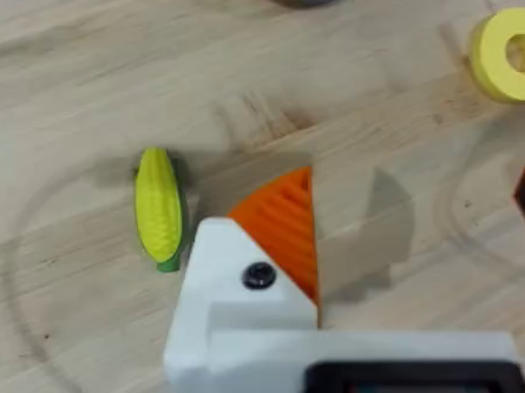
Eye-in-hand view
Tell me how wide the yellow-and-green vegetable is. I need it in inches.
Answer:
Around 1.3 in, I'd say.
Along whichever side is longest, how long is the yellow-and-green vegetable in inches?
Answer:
Around 3.7 in long.
